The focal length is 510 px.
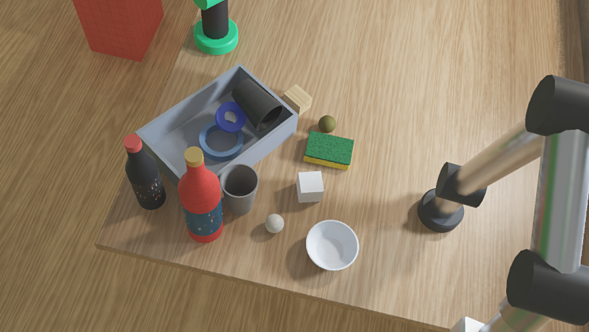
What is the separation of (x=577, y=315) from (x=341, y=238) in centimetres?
54.0

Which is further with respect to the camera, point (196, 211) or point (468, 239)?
point (468, 239)

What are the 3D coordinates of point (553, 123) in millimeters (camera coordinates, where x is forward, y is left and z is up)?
(604, -308, 50)

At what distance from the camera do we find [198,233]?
3.352ft

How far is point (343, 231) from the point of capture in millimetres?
1086

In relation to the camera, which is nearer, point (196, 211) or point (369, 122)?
point (196, 211)

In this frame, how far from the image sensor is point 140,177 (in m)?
0.97

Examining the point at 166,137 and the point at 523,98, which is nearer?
the point at 166,137

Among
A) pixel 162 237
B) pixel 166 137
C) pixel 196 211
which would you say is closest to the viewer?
pixel 196 211

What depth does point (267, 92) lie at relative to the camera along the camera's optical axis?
1.19m

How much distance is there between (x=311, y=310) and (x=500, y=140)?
1.29 m

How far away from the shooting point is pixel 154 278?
6.277ft

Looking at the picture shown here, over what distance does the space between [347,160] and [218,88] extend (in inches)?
13.76

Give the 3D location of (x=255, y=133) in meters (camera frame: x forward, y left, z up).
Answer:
(1.209, 0.092, 0.077)

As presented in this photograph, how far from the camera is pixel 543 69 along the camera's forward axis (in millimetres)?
1396

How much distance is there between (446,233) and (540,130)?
0.55 m

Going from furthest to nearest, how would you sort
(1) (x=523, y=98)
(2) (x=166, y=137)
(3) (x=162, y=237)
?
(1) (x=523, y=98), (2) (x=166, y=137), (3) (x=162, y=237)

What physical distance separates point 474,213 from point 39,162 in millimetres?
1743

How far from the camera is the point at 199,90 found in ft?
3.83

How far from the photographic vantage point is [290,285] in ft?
3.41

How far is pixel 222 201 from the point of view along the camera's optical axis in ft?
3.67

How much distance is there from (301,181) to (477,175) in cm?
37.6

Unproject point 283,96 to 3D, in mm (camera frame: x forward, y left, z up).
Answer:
(1273, 28, 173)
